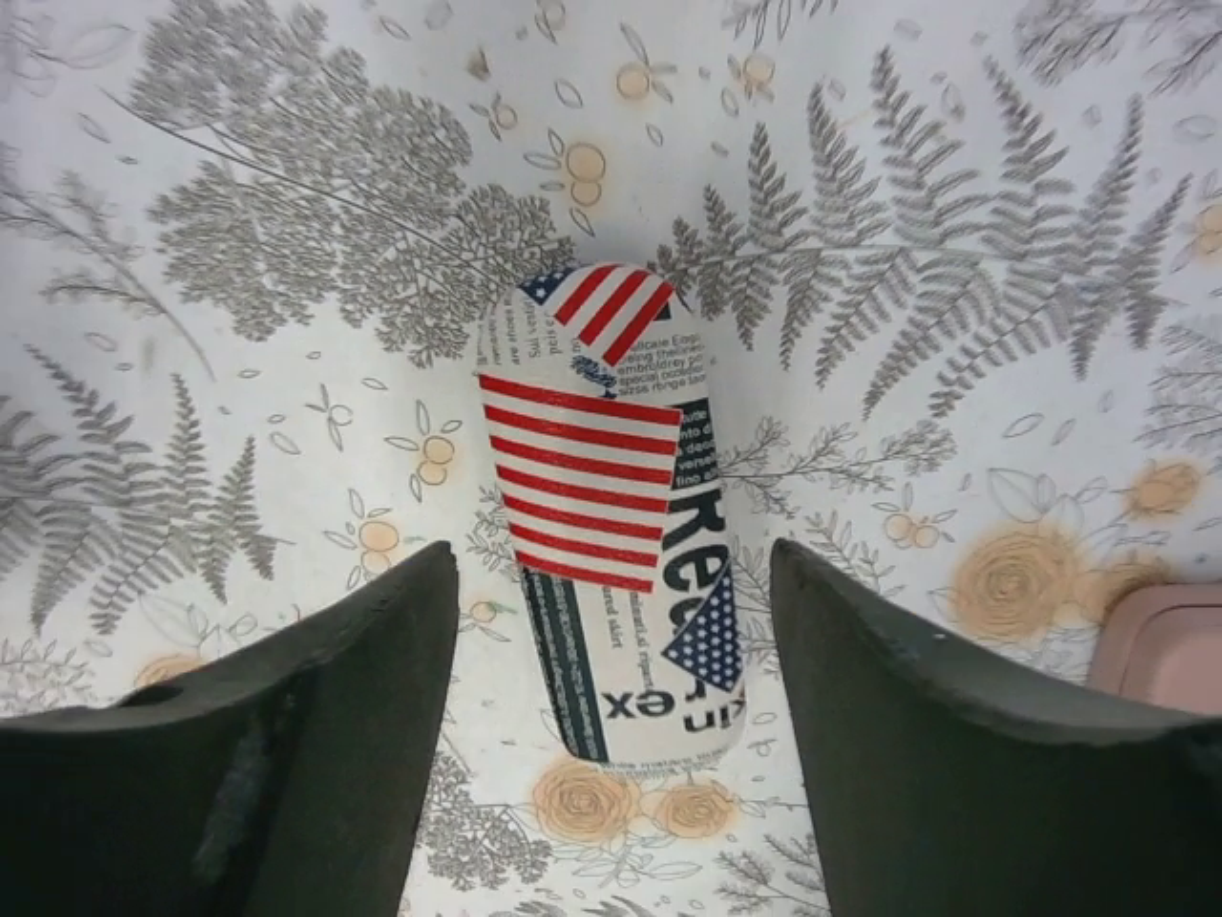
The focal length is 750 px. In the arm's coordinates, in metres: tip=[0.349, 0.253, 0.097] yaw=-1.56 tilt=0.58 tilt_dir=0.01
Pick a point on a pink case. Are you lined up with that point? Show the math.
Pink case: at (1159, 640)
Going straight down, the gripper lands at: (612, 487)
Gap right in the picture ≈ 0.172 m
Gap up in the picture ≈ -0.061 m
Picture right, in the arm's axes = (cos(yaw), sin(yaw)) = (cos(-1.56), sin(-1.56)) = (0.011, -1.000)
Picture up, in the arm's axes = (-sin(yaw), cos(yaw)) = (1.000, 0.011)
Move = gap right × picture right + gap up × picture up = 0.172 × (0.011, -1.000) + (-0.061) × (1.000, 0.011) = (-0.059, -0.173) m
Target = tip + move = (0.349, 0.253) + (-0.059, -0.173) = (0.290, 0.080) m
Length of the move = √((-0.059)² + (-0.173)²) = 0.183 m
Lined up (within 0.02 m)? 0.183 ≥ 0.02, so no
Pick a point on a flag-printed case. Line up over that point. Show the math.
Flag-printed case: at (592, 354)
Going straight down, the gripper lands at: (612, 487)
Gap right in the picture ≈ -0.004 m
Gap up in the picture ≈ 0.035 m
Picture right, in the arm's axes = (cos(yaw), sin(yaw)) = (cos(-1.56), sin(-1.56)) = (0.011, -1.000)
Picture up, in the arm's axes = (-sin(yaw), cos(yaw)) = (1.000, 0.011)
Move = gap right × picture right + gap up × picture up = -0.004 × (0.011, -1.000) + 0.035 × (1.000, 0.011) = (0.035, 0.004) m
Target = tip + move = (0.349, 0.253) + (0.035, 0.004) = (0.384, 0.257) m
Length of the move = √(0.035² + 0.004²) = 0.035 m
Lined up before the move (within 0.02 m)? 0.035 ≥ 0.02, so no
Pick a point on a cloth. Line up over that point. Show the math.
Cloth: at (936, 218)
Going straight down, the gripper lands at: (612, 487)
Gap right in the picture ≈ 0.094 m
Gap up in the picture ≈ 0.068 m
Picture right, in the arm's axes = (cos(yaw), sin(yaw)) = (cos(-1.56), sin(-1.56)) = (0.011, -1.000)
Picture up, in the arm's axes = (-sin(yaw), cos(yaw)) = (1.000, 0.011)
Move = gap right × picture right + gap up × picture up = 0.094 × (0.011, -1.000) + 0.068 × (1.000, 0.011) = (0.069, -0.093) m
Target = tip + move = (0.349, 0.253) + (0.069, -0.093) = (0.418, 0.160) m
Length of the move = √(0.069² + (-0.093)²) = 0.116 m
Lined up before the move (within 0.02 m)? 0.116 ≥ 0.02, so no
